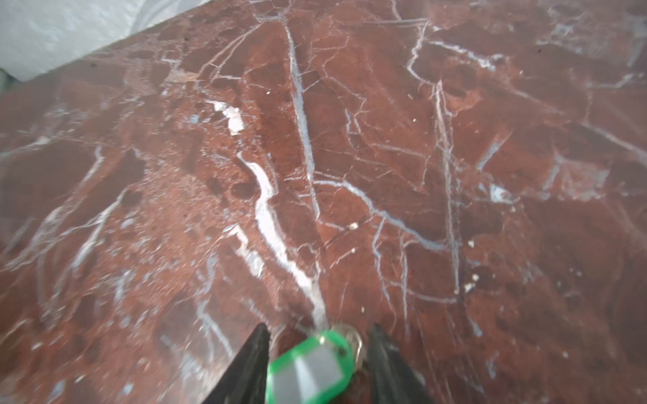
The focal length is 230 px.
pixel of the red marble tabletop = [385, 157]
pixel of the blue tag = Not in this picture.
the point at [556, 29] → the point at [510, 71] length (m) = 0.06
